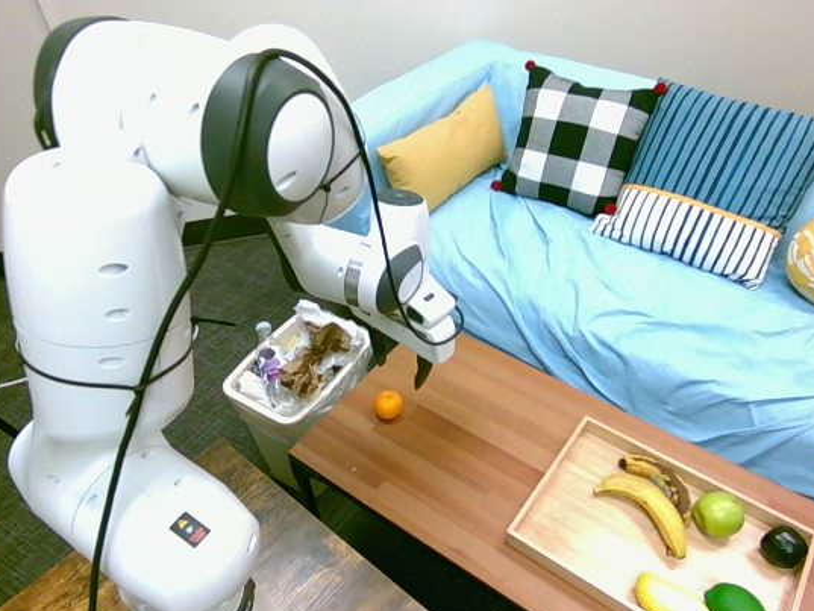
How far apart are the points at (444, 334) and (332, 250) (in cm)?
22.3
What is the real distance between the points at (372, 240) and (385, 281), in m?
0.064
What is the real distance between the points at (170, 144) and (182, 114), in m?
0.021
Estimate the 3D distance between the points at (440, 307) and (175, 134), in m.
0.554
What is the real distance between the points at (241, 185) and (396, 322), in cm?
59.4
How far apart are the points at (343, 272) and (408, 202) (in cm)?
13.2
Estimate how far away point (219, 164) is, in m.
0.387
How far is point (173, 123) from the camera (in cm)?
39.2
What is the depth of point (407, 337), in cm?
97.6
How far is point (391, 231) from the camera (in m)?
0.803
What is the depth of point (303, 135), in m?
0.389
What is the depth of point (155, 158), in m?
0.401
